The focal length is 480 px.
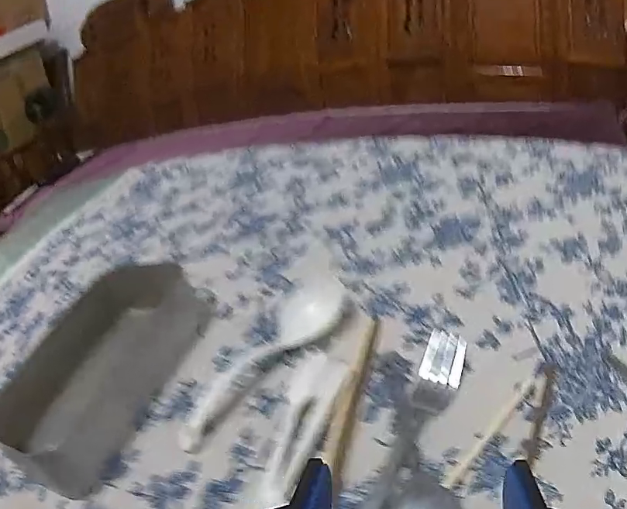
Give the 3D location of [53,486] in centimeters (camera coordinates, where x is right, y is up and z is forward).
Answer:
(-20.5, -15.4, 28.9)

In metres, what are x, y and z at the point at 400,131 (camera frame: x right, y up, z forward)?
(0.194, 0.299, 1.107)

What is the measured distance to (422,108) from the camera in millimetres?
1227

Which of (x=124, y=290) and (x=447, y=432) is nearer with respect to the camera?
(x=447, y=432)

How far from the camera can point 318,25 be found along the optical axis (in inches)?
53.37

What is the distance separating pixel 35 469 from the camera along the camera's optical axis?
281mm

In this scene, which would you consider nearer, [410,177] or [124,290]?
[124,290]

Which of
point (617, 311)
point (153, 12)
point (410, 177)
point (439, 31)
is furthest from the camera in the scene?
point (153, 12)

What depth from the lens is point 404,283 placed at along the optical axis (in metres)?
0.40

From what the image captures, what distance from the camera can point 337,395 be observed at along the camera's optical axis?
304 millimetres

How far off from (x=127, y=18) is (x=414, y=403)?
1.94 meters

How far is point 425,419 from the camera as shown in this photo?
0.904 feet

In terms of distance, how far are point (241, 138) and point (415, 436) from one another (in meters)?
1.22

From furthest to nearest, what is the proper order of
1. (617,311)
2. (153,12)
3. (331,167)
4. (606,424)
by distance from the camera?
(153,12) → (331,167) → (617,311) → (606,424)

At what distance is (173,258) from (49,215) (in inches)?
21.65

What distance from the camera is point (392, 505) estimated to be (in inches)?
9.09

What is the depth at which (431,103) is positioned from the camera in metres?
1.27

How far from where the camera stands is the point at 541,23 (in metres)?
1.07

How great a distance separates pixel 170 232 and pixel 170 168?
11.84 inches

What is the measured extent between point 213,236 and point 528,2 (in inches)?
41.68

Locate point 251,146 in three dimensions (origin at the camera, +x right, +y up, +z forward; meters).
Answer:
(-0.173, 0.295, 1.266)

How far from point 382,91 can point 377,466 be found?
123.4 centimetres
